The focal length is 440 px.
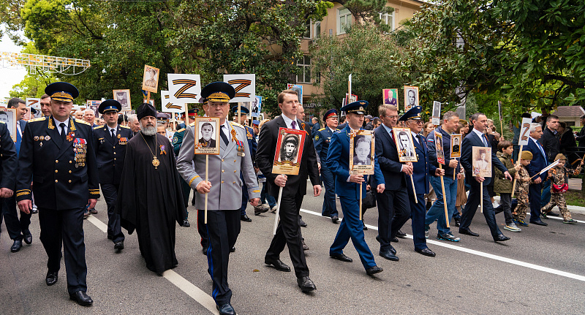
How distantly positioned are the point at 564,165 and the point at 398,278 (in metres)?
5.93

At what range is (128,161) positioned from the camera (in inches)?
217

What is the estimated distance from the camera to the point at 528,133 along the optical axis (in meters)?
8.17

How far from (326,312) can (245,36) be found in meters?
18.1

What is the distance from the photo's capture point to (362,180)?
5.37 meters

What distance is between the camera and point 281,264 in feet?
17.9

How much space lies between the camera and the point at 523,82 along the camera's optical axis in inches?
364

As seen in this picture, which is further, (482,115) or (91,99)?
(91,99)

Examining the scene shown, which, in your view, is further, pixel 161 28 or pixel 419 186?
pixel 161 28

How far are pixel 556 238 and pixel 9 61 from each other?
28670 mm

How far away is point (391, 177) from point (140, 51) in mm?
21439

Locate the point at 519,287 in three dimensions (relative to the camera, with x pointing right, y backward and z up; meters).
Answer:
(2.60, -4.99, -1.49)

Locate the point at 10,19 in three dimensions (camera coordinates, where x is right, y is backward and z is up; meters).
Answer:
(-19.80, -30.59, 9.71)

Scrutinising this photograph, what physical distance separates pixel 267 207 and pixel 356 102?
15.3 feet

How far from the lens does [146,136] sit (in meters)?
5.59

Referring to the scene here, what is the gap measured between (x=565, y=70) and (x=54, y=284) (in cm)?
1352

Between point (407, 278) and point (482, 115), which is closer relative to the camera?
point (407, 278)

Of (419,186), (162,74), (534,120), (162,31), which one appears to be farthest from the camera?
(162,74)

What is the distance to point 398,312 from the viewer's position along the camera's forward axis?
13.7 ft

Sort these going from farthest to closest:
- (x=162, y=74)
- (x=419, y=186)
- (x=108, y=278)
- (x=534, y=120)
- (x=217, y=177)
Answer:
(x=162, y=74), (x=534, y=120), (x=419, y=186), (x=108, y=278), (x=217, y=177)

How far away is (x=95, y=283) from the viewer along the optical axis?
497cm

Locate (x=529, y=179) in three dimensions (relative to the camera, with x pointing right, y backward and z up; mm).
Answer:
(4675, -8609, -434)

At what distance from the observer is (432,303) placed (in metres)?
4.44
